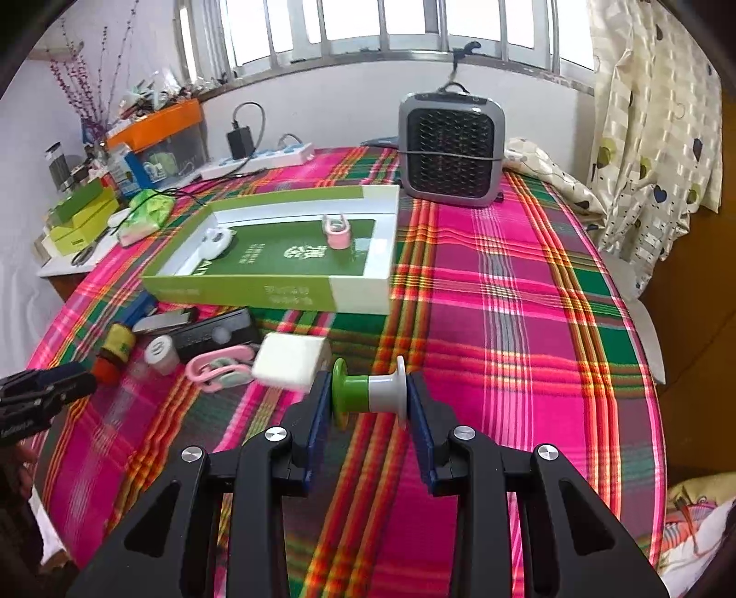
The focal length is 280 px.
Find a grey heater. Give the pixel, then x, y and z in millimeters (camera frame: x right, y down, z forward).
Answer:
(451,147), at (89, -168, 252)

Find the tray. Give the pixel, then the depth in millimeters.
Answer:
[276, 290], 195 millimeters

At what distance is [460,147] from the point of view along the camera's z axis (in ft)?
0.811

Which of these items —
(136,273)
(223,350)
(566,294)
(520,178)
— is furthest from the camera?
(520,178)

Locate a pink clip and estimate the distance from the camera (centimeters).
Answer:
[336, 230], 25.4 centimeters

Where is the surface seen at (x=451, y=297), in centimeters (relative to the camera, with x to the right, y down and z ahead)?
(6.4, -0.8, 20.5)

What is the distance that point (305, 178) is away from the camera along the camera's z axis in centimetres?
40.5

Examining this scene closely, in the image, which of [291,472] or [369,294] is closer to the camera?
[291,472]

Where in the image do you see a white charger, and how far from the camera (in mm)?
(292, 364), 155 mm

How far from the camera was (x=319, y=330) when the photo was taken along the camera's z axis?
195 mm

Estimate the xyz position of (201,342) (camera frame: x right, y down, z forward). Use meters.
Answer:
(-0.114, 0.023, 0.172)

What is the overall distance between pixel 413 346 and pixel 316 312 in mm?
75

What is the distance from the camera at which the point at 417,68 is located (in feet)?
1.492

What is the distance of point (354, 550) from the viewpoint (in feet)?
0.325

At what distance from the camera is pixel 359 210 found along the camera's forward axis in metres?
0.294

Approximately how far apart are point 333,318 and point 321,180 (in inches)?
11.12

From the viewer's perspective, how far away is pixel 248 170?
1.574 feet

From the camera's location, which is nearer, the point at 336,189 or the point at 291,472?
the point at 291,472

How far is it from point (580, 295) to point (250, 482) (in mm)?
262

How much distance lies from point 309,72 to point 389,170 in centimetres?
40.3

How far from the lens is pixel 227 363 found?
0.167 m
